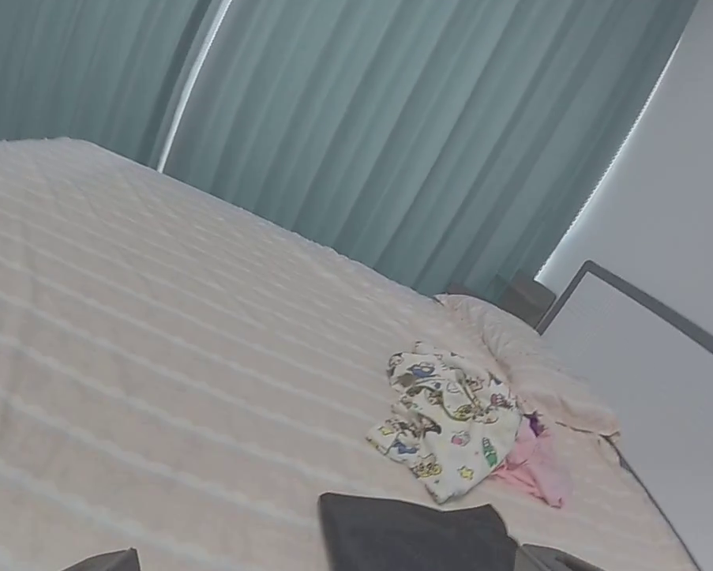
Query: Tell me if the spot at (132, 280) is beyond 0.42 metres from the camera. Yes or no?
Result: yes
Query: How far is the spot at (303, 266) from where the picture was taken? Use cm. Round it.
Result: 119 centimetres
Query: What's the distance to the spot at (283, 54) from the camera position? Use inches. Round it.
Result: 62 inches
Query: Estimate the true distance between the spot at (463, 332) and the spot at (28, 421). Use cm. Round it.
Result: 123 centimetres
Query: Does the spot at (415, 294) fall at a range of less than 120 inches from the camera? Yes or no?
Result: yes
